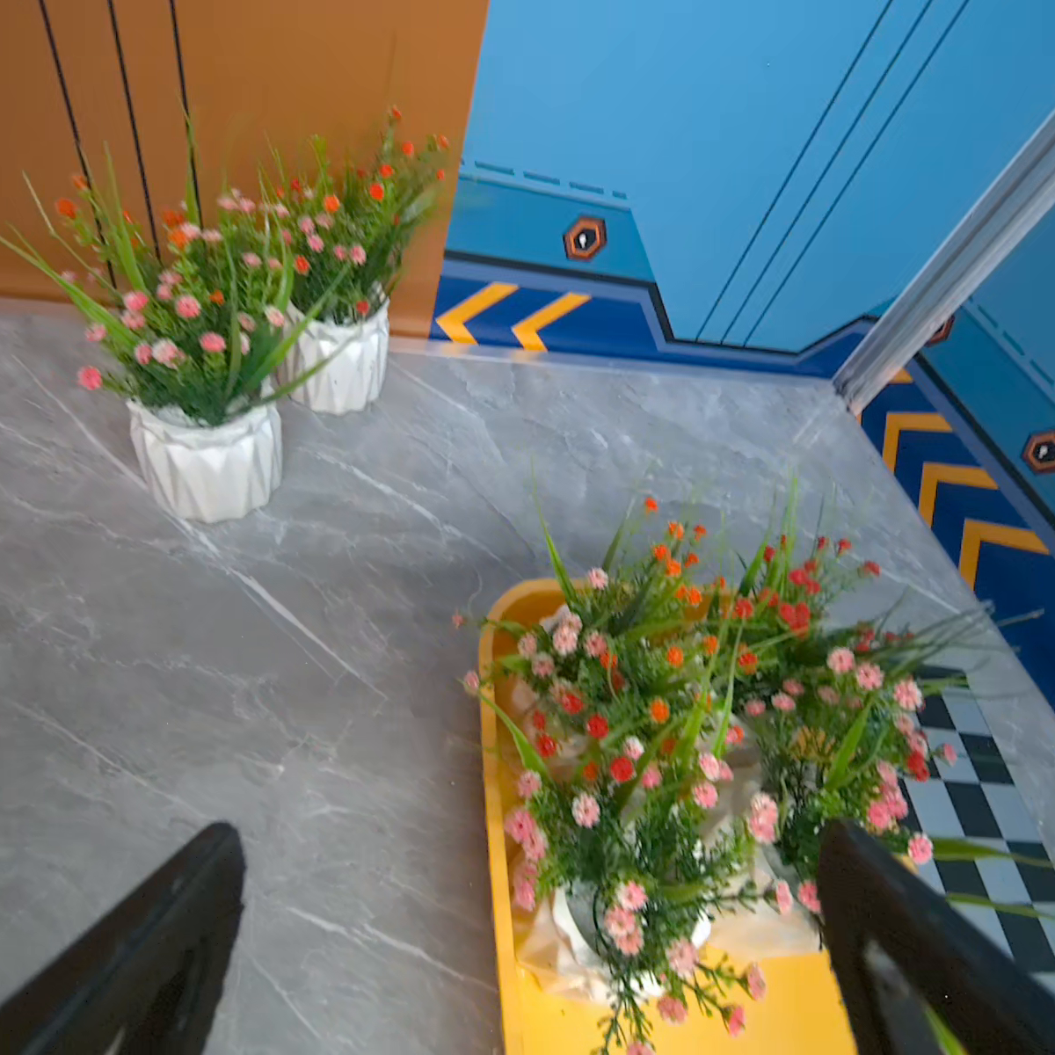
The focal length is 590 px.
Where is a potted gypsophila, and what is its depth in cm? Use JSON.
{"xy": [185, 309], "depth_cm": 29.4}
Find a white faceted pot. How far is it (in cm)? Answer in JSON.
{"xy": [214, 470], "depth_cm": 37.4}
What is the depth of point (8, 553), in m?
0.361
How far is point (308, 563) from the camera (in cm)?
41.7
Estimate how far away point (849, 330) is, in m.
0.775
